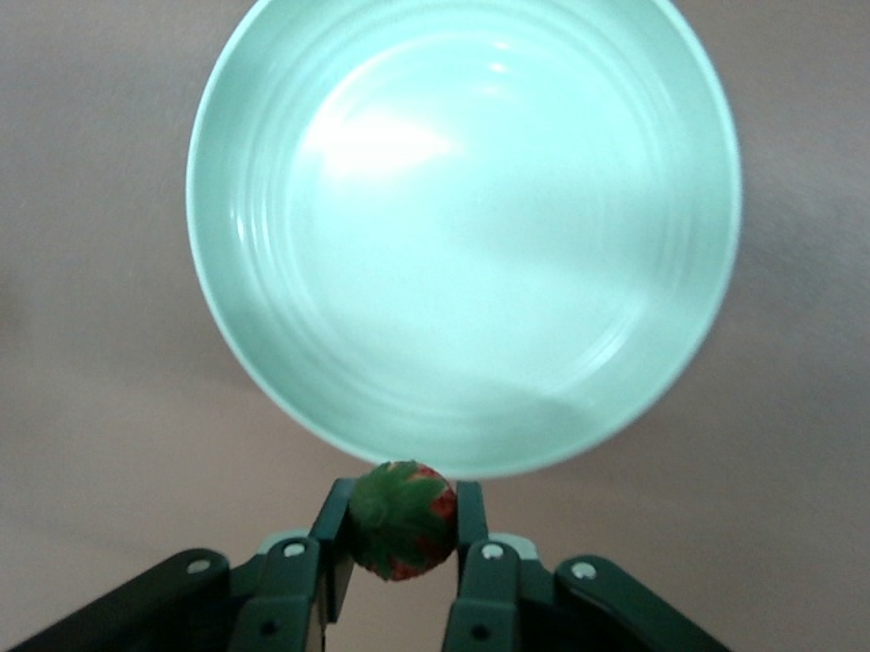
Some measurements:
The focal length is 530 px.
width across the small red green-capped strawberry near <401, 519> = 27 mm
